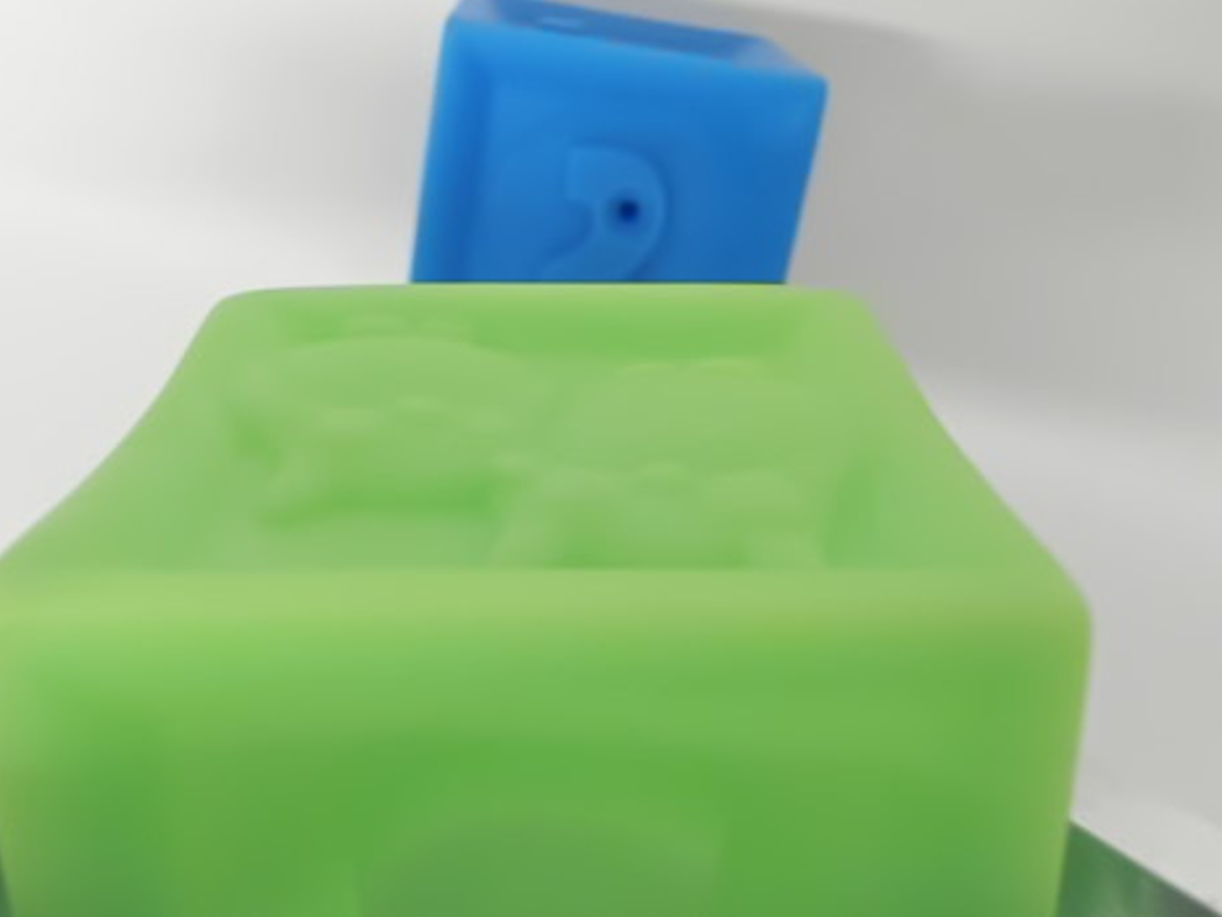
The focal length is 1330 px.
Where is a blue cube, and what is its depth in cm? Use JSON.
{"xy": [609, 148], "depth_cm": 18.7}
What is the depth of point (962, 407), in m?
0.250
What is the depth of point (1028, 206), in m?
0.240
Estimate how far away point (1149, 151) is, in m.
0.237
